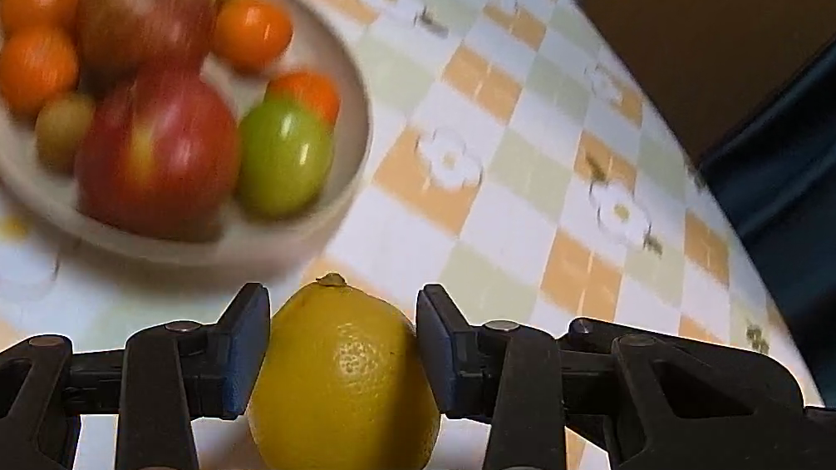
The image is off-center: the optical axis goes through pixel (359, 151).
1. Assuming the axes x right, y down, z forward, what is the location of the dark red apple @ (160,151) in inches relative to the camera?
(-2.5, -0.1, 8.1)
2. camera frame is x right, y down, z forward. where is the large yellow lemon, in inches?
(0.0, 2.3, 5.7)
